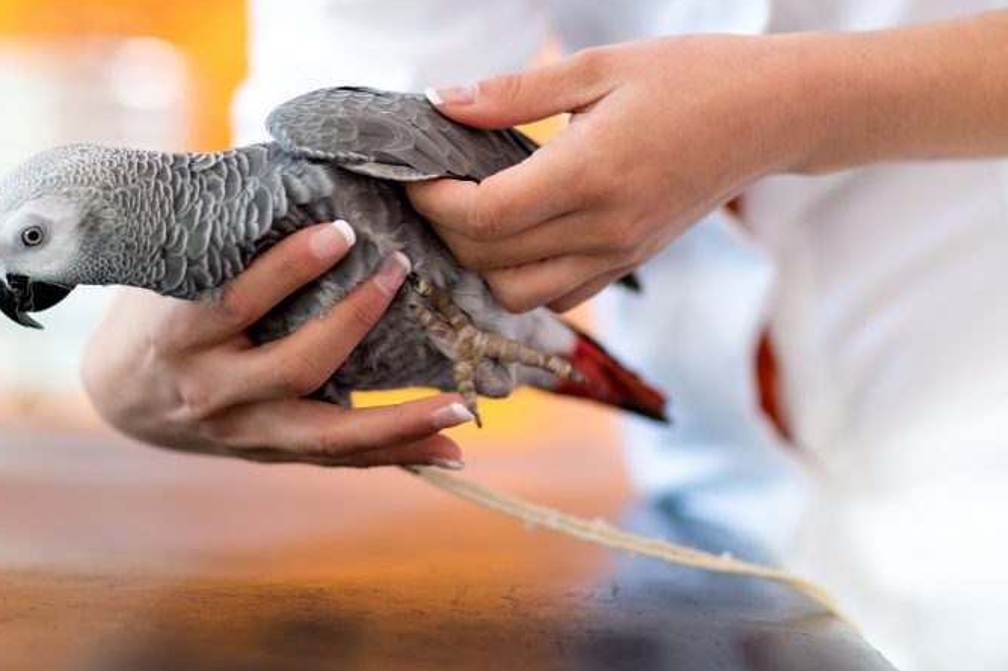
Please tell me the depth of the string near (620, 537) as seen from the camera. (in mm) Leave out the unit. 704
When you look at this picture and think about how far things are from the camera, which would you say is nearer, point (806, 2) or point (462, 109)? point (462, 109)
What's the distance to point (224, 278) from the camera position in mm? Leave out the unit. 640
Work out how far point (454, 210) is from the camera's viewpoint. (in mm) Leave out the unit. 622
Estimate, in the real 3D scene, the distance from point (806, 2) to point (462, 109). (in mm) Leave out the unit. 212
